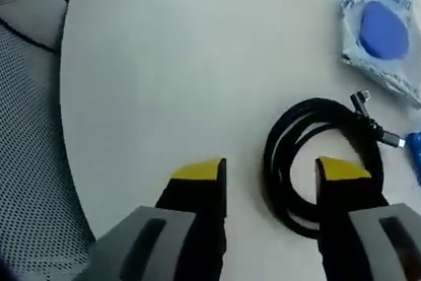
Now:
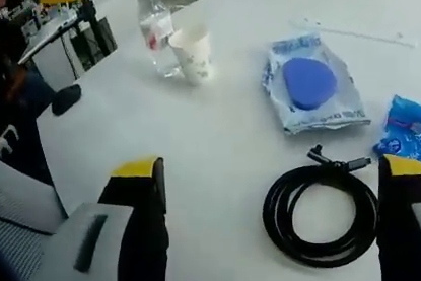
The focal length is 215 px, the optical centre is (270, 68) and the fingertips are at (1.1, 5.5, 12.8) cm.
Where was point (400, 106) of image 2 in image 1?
out of view
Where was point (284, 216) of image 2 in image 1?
[288, 148]
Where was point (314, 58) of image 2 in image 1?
[399, 16]
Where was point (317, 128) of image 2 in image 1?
[375, 76]
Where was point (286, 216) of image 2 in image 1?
[291, 149]
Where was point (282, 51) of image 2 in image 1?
out of view
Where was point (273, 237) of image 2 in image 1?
[265, 168]
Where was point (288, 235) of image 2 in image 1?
[279, 173]
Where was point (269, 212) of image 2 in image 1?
[275, 134]
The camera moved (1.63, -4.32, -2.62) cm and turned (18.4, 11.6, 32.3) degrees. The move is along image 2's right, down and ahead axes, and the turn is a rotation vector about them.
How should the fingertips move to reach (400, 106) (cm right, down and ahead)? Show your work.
Match in image 1: out of view, so can't triangulate
Estimated depth ≈ 20.5 cm
Right of the camera ≈ 14.3 cm
Down from the camera ≈ 4.2 cm
From the fingertips = (right, down, depth) − fingertips = (14.3, 4.2, 20.5) − (1.1, 5.5, 12.8) = (13.2, -1.3, 7.7) cm
Between the fingers? no
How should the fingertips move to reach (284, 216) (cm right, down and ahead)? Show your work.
Match in image 1: (288, 148)
Lens distortion: noticeable, but triangulation still works here
With the camera's turn undone = (288, 148) rotated by (-18.4, -11.6, -32.3) degrees = (314, 219)
Disparity in x = 314 − 284 = 30 px
Pixels from centre = 314 − 270 = 44 px
Depth = (focal length × move right − pixels from centre × move ahead) ÷ disparity = (215 × 1.63 − 44 × (-2.62)) ÷ 30 = (350.45 − (-115.28)) ÷ 30 = 465.73 ÷ 30 = 15.5 cm
Right of the camera ≈ 1.2 cm
Down from the camera ≈ 13.0 cm
From the fingertips = (right, down, depth) − fingertips = (1.2, 13.0, 15.5) − (1.1, 5.5, 12.8) = (0.1, 7.5, 2.7) cm
Between the fingers? no
